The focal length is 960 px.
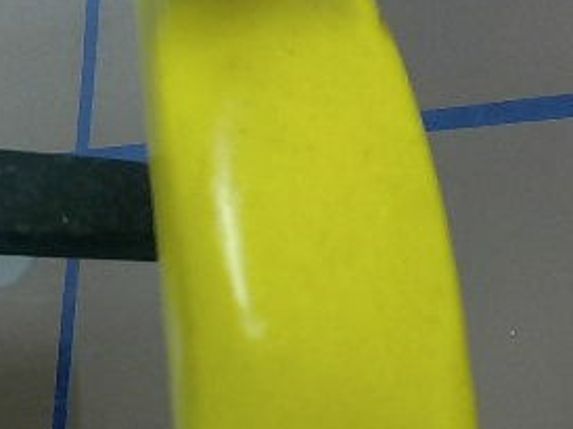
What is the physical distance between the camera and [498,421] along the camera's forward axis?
404 mm

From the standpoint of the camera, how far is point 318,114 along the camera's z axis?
13.9 centimetres

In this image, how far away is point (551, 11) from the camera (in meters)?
0.421

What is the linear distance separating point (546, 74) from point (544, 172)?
0.043 m

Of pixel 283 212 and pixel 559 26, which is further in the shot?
pixel 559 26

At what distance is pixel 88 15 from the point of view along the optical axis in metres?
0.564

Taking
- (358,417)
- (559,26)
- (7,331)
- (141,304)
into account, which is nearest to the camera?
(358,417)

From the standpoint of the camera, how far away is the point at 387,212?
13.5 centimetres

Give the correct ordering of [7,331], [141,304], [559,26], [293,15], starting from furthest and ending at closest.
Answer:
[7,331]
[141,304]
[559,26]
[293,15]

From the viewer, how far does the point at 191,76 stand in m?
0.141

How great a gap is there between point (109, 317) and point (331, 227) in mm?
404

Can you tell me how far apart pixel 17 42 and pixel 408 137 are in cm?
49.5

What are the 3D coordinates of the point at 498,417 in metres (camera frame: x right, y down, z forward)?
(0.087, 0.084, 0.404)

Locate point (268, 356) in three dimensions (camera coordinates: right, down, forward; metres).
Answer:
(-0.002, 0.018, 0.123)

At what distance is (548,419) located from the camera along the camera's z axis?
39.4 cm

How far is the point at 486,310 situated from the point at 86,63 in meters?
0.279

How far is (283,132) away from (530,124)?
0.988 ft

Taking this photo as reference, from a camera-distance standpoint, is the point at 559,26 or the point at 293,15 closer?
the point at 293,15

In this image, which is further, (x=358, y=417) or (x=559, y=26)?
(x=559, y=26)

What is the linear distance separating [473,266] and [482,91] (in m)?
0.078

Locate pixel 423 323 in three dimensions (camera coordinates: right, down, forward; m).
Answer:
(0.018, 0.014, 0.130)

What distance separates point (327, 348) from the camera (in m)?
0.124

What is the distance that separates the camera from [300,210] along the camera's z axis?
0.430ft
